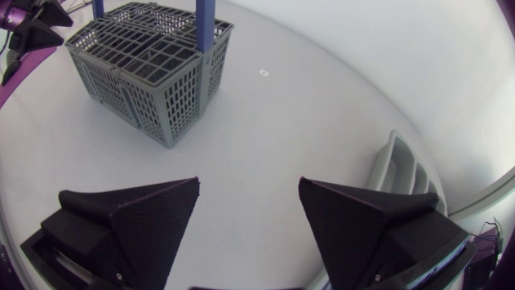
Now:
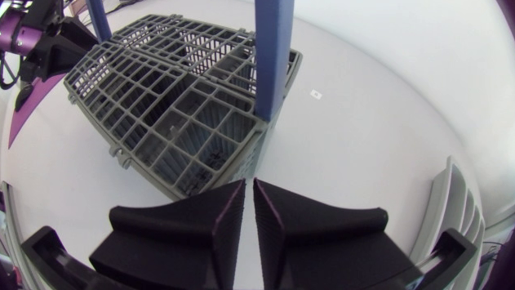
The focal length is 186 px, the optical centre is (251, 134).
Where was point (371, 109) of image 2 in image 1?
[316, 88]
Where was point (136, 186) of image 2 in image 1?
[110, 133]
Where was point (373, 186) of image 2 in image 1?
[311, 146]
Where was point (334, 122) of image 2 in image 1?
[277, 93]
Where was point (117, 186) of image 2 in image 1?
[94, 135]
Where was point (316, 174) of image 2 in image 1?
[256, 129]
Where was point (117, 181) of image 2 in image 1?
[94, 131]
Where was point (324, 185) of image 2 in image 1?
[263, 138]
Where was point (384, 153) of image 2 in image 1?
[325, 122]
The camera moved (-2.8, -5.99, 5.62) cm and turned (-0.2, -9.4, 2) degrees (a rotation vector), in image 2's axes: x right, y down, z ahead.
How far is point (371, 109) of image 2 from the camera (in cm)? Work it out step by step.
Match in image 1: (316, 88)
Lens distortion: too large to triangulate
Depth by eye ≈ 28.8 cm
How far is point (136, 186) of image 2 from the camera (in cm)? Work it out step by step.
Match in image 1: (110, 133)
Lens distortion: too large to triangulate
Depth by eye ≈ 19.2 cm
